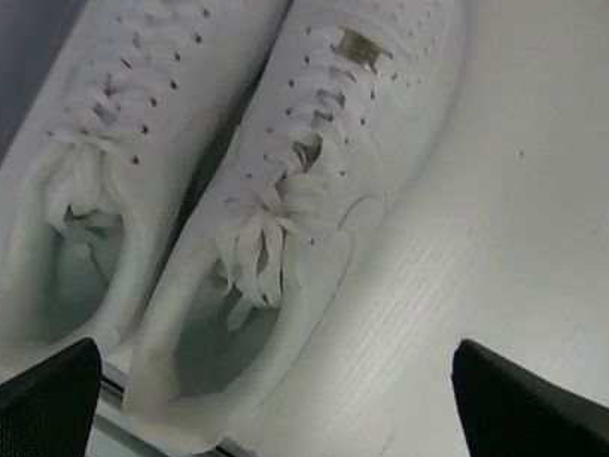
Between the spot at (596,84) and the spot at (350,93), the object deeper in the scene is the spot at (596,84).
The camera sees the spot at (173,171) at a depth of 26.3 centimeters.
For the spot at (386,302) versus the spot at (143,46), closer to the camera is the spot at (143,46).
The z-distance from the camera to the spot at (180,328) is 27.1 centimeters.
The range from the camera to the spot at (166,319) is 25.9 centimeters.
